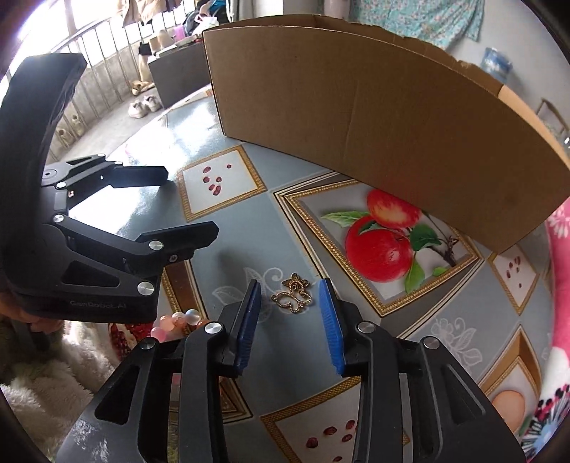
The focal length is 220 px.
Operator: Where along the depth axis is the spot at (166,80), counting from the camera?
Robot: 36.3 inches
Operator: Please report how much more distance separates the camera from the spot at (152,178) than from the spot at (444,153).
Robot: 2.1 inches
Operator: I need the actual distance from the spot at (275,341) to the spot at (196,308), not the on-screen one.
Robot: 2.0 inches
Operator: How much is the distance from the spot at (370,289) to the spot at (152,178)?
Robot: 7.4 inches
